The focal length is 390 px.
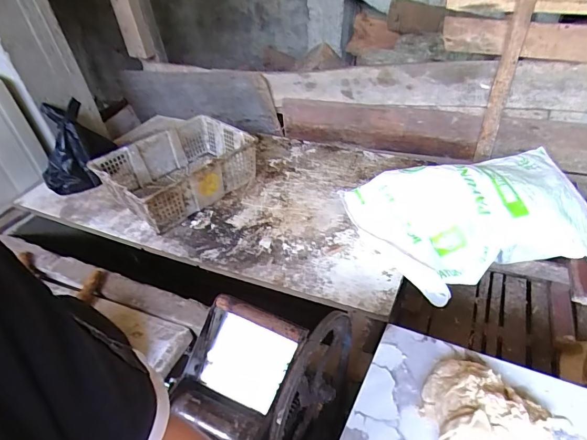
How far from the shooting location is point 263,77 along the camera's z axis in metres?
1.586

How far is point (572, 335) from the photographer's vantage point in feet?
3.225

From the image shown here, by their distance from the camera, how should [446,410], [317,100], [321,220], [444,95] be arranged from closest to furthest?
[446,410] < [321,220] < [444,95] < [317,100]

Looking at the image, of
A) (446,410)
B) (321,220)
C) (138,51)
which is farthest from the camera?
(138,51)

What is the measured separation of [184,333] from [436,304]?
2.133 ft

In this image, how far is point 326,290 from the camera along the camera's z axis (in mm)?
1059

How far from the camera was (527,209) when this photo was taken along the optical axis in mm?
966

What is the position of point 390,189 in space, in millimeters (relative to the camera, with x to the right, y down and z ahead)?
(285, -89, 1132)

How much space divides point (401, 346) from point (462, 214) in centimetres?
50.4

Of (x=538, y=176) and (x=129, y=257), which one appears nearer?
(x=538, y=176)

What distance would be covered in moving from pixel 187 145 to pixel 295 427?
50.55 inches

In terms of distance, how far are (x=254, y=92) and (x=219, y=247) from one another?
0.776 metres

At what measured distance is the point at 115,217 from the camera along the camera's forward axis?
4.563 feet

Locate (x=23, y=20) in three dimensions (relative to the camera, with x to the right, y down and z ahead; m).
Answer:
(-0.874, -0.651, 1.375)

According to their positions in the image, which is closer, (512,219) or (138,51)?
(512,219)

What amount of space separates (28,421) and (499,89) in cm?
155.0

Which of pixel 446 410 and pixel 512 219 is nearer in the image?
pixel 446 410

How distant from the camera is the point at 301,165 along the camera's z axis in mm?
1540

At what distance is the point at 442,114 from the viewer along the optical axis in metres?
1.488

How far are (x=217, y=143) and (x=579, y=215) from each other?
1263 millimetres

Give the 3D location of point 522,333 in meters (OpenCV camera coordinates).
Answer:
(0.665, 0.329, 1.080)

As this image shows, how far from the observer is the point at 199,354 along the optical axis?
2.229 feet

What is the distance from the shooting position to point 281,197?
4.638ft
